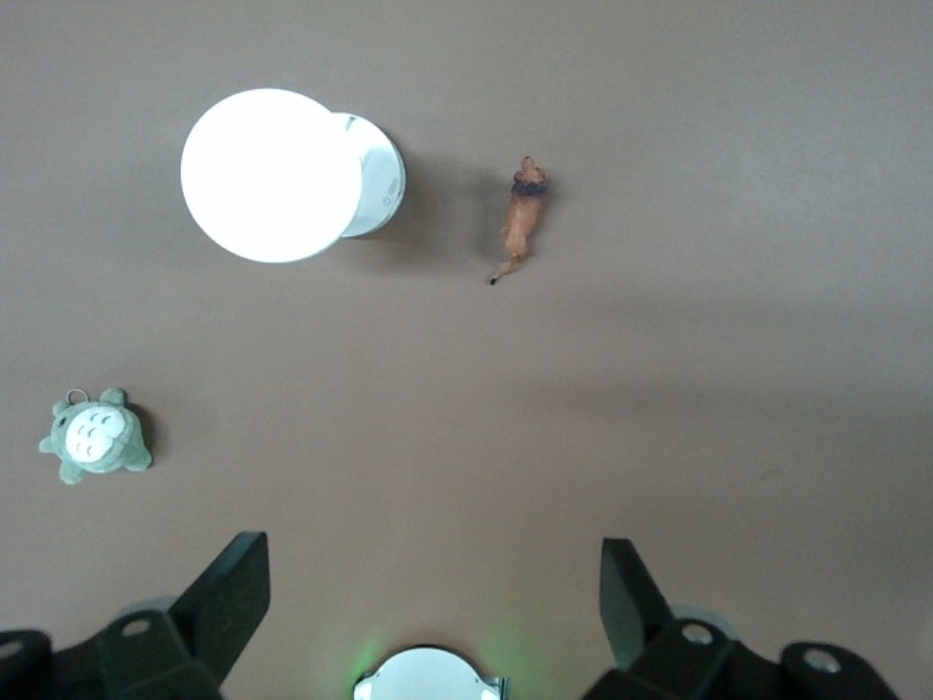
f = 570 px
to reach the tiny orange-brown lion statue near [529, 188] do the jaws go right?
Yes
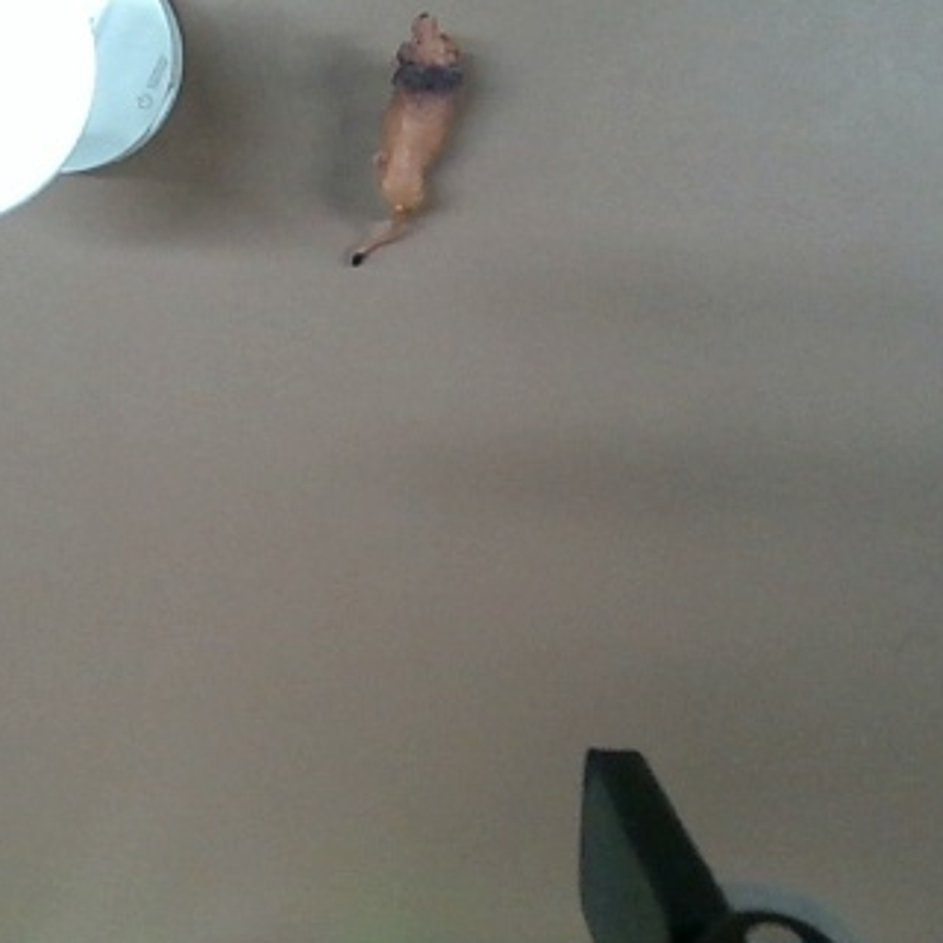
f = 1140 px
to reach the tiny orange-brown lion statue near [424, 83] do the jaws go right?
Yes
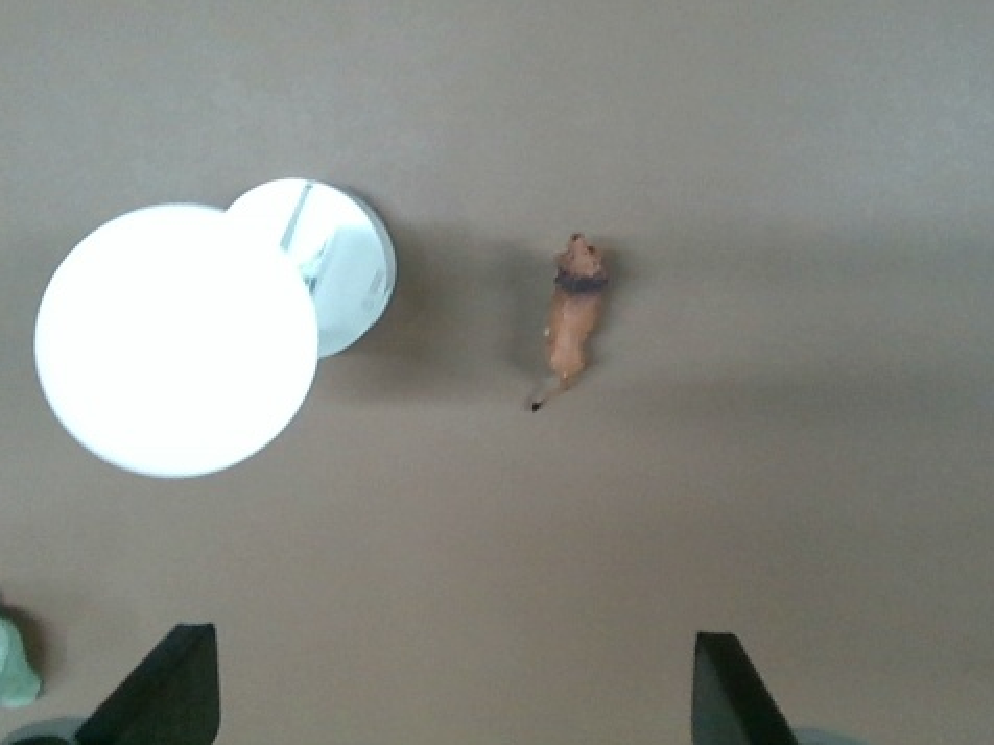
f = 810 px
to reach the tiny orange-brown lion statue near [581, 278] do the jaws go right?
Yes
